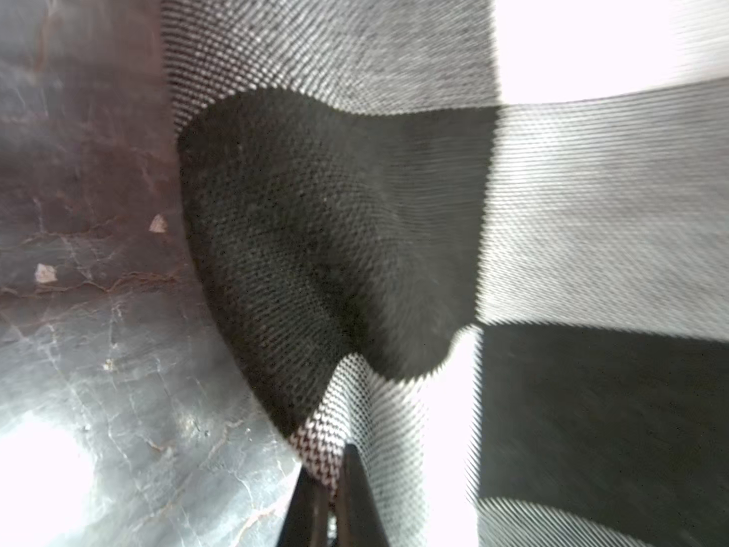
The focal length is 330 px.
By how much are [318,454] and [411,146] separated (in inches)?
3.30

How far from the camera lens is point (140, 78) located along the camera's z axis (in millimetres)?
143

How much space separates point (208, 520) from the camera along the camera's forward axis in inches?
7.12

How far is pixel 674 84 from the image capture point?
0.381 ft

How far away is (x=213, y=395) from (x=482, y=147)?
17.6 cm

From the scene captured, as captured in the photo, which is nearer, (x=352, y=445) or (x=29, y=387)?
(x=352, y=445)

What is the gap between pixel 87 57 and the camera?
0.412 feet

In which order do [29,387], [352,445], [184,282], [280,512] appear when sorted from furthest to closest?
[280,512] > [184,282] > [29,387] > [352,445]

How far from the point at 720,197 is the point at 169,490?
251 mm

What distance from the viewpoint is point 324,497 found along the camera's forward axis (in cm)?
7.5

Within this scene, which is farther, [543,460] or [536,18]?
[543,460]

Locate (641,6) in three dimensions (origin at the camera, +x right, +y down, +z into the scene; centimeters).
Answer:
(8.5, -7.8, 11.2)

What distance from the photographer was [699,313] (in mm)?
127

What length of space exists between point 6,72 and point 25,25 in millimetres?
19

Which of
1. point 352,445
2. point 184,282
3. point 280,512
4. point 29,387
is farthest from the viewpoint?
point 280,512

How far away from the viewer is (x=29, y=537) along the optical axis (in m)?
0.113

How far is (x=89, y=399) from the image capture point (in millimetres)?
129

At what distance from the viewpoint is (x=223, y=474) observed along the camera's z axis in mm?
188

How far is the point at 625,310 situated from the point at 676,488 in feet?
0.194

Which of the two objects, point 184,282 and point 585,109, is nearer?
point 585,109

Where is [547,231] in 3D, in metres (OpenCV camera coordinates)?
(0.065, -0.014, 0.129)

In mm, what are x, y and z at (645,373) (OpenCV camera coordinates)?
(99, 34, 131)
